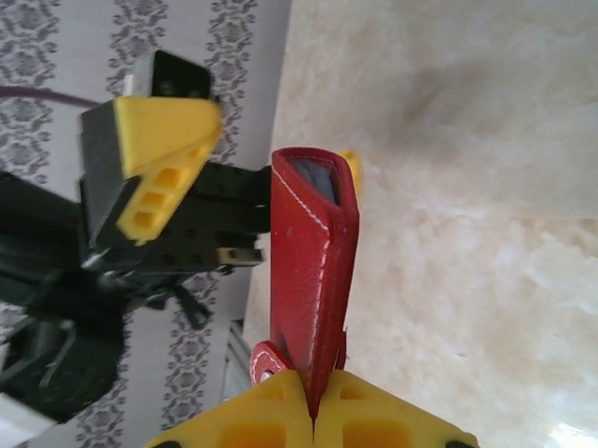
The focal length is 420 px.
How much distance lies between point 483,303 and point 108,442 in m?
0.67

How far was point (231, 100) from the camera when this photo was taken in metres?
0.68

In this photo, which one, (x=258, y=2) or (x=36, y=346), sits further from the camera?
(x=258, y=2)

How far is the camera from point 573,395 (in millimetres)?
214

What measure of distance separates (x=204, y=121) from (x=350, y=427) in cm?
12.2

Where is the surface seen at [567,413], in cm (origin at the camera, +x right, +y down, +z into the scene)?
(14.7, 10.4, 21.5)

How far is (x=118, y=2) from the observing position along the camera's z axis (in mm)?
595

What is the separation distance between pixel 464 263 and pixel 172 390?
60.6 centimetres

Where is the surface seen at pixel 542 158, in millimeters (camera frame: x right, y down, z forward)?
(147, -40, 245)

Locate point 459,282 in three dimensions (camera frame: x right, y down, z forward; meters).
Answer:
(0.116, 0.042, 0.293)

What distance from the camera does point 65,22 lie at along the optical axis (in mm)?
572

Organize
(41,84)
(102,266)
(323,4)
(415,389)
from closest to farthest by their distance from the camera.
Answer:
1. (102,266)
2. (415,389)
3. (323,4)
4. (41,84)

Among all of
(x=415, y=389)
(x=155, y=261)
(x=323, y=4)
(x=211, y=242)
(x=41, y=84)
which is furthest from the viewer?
(x=41, y=84)

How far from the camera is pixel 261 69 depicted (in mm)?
694

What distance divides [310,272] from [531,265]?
216 mm

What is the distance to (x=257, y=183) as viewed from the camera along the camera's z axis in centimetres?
27.6

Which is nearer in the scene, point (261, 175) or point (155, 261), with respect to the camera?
point (155, 261)

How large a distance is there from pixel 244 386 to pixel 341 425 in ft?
2.09

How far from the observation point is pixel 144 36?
61.6 cm

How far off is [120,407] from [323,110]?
572 mm

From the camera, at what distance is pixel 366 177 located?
1.347ft

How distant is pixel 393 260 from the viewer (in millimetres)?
363

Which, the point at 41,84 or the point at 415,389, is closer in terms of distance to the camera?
the point at 415,389
